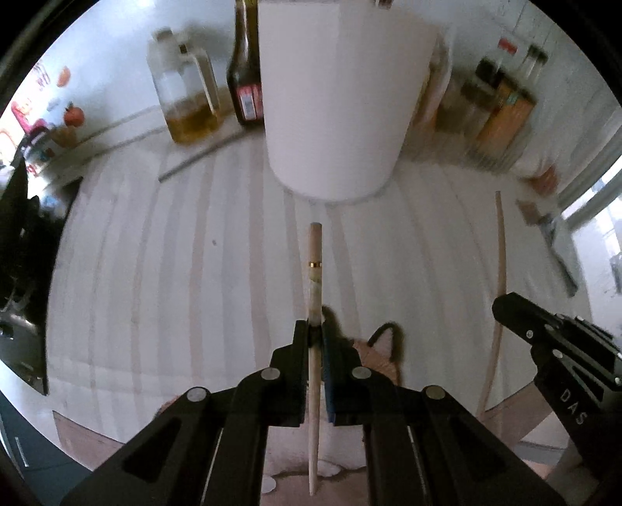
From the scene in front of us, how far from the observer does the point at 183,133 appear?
0.259 metres

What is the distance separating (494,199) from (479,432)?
0.352 metres

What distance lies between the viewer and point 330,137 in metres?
0.167

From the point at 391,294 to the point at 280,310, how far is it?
0.104 metres

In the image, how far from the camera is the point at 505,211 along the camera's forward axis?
0.870ft

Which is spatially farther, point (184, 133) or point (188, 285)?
point (184, 133)

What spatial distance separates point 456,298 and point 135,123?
53.8cm

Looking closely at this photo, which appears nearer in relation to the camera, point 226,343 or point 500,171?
point 226,343

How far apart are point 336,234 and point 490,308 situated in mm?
196

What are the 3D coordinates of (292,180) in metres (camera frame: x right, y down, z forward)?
(-0.022, -0.085, 0.229)

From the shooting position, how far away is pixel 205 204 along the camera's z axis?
24.4 cm

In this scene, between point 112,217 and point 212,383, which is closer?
point 212,383

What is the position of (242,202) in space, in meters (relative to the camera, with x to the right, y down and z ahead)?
(-0.077, -0.067, 0.245)

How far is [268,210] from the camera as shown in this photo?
0.243 m

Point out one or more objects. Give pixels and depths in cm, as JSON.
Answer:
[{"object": "striped white cloth", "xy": [175, 273], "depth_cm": 21.4}, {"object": "tall white utensil holder", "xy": [334, 97], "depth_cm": 13.3}, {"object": "pale chopstick", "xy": [315, 280], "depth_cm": 12.9}]

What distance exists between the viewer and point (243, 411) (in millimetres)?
55

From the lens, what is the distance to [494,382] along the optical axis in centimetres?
18.3

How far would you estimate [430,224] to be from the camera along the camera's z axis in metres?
0.246
